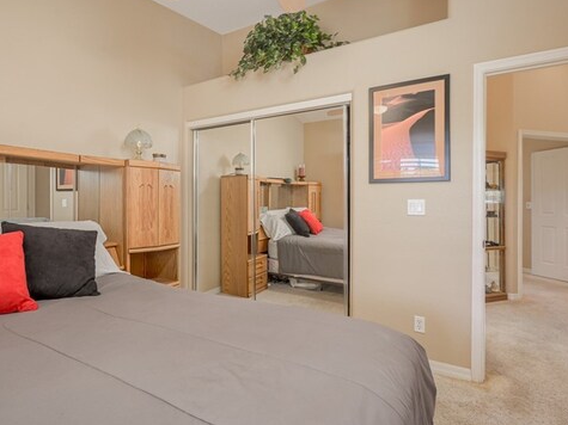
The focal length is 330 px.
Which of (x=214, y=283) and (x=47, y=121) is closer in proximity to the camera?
(x=47, y=121)

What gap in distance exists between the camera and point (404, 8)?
3.09m

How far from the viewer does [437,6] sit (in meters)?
2.96

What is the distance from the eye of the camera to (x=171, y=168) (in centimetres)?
293

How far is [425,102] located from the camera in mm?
2368

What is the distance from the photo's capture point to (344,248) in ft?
9.06

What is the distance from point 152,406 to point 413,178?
218 centimetres

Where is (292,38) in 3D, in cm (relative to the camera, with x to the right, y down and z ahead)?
(6, -150, 280)

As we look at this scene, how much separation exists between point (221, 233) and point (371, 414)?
2978 mm

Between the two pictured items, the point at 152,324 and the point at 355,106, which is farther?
the point at 355,106

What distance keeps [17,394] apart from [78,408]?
186mm

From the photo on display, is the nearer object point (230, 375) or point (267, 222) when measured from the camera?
point (230, 375)

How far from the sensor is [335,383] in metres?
0.89

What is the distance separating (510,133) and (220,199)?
12.2 feet

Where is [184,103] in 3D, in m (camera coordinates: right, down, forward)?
(-1.13, -1.23, 3.60)

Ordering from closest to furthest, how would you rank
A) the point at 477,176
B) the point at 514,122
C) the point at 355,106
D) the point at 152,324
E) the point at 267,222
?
1. the point at 152,324
2. the point at 477,176
3. the point at 355,106
4. the point at 267,222
5. the point at 514,122

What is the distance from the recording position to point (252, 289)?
11.1ft

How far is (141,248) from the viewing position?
8.77 ft

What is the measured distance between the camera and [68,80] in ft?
8.51

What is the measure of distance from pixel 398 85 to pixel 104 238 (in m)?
2.43

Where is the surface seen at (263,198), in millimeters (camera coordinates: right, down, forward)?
(-214, -142, 3283)

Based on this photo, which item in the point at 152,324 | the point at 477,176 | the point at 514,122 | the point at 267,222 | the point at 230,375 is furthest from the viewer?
the point at 514,122

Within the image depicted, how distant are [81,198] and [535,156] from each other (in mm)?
6331
